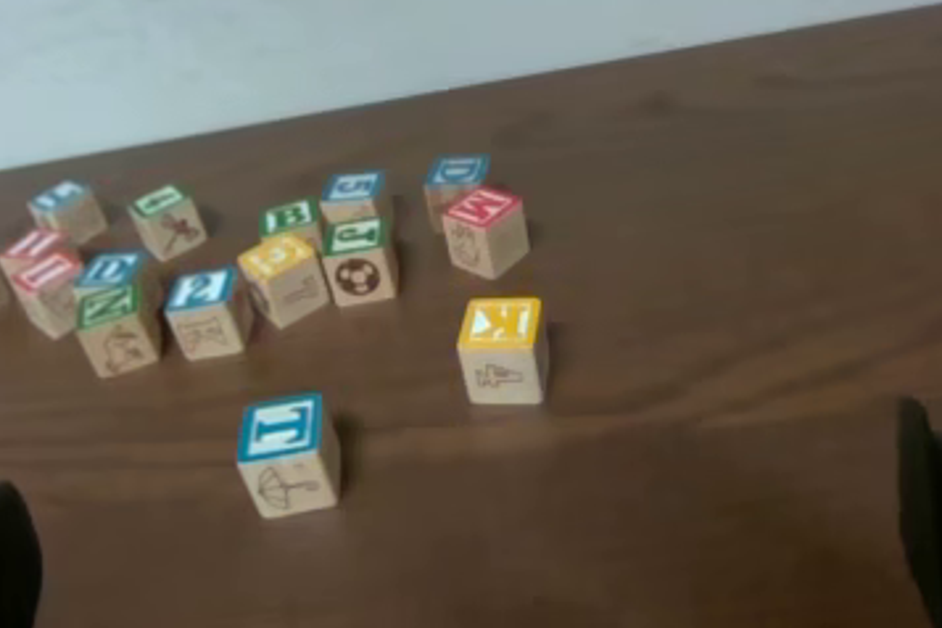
true width of the wooden cube seen at <286, 441> (millimetres): 37
the wooden cube seen at <286, 441> camera depth (millimetres): 304
